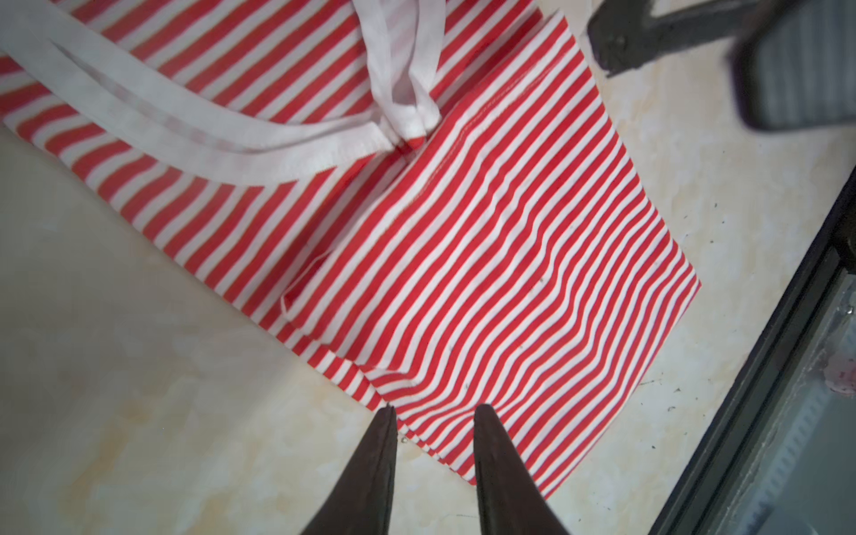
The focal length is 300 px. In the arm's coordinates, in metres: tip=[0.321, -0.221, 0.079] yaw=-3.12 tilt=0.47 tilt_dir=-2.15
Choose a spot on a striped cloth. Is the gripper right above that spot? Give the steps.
Striped cloth: pixel (468, 270)
Going straight down, the gripper lands at: (401, 366)
Offset right in the image ≈ 0.037 m
Offset up in the image ≈ 0.040 m
Image right, in the arm's axes = (cos(yaw), sin(yaw)) = (cos(-3.12), sin(-3.12)) = (-1.000, -0.022)
Image up, in the arm's axes = (-sin(yaw), cos(yaw)) = (0.022, -1.000)
Move = offset right · image right + offset up · image up = 0.037 · (-1.000, -0.022) + 0.040 · (0.022, -1.000) = (-0.036, -0.041) m
Target = tip + move = (0.321, -0.221) + (-0.036, -0.041) = (0.285, -0.262) m
Length of the move = √((-0.036)² + (-0.041)²) = 0.055 m
Lined up (within 0.02 m)? 0.055 ≥ 0.02, so no
